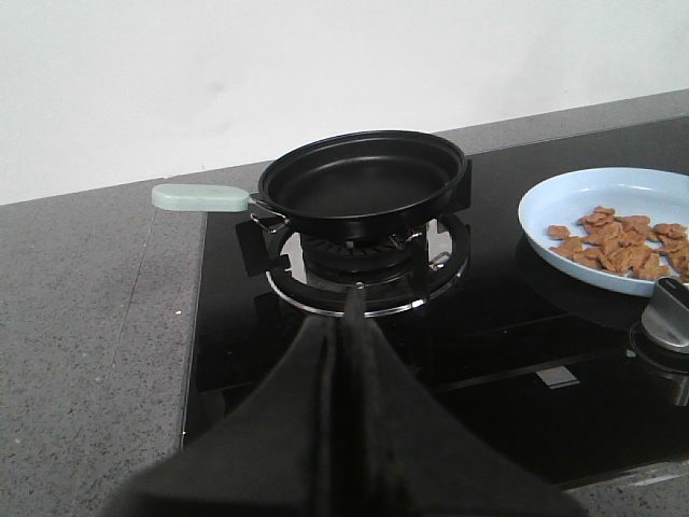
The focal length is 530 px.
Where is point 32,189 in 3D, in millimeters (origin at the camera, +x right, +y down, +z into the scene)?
(-387, -56, 659)

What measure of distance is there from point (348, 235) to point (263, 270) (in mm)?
103

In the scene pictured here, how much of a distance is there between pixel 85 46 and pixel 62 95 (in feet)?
0.209

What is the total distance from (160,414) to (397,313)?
0.580ft

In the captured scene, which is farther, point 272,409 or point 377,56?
point 377,56

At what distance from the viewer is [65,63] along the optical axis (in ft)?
1.948

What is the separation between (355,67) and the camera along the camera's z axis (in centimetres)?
65.5

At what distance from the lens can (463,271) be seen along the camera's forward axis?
42.8 centimetres

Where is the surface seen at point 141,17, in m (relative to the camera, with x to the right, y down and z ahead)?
(-0.224, -0.239, 0.586)

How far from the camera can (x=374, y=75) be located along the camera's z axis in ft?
2.180

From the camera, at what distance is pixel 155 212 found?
1.958 ft

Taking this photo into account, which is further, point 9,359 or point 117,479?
point 9,359

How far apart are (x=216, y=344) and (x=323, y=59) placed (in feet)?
1.288

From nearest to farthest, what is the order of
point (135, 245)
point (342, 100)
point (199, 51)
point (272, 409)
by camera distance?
point (272, 409) → point (135, 245) → point (199, 51) → point (342, 100)

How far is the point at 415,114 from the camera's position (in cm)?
70.0

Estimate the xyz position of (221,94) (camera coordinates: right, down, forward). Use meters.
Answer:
(-0.151, -0.170, 0.643)

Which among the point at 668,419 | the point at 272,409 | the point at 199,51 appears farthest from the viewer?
the point at 199,51

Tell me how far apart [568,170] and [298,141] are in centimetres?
32.9

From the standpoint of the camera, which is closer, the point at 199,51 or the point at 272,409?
the point at 272,409

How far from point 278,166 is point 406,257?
0.448 feet

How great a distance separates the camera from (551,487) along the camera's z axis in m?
0.060

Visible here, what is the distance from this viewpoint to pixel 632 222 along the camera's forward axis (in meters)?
0.441

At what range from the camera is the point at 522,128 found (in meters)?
0.695
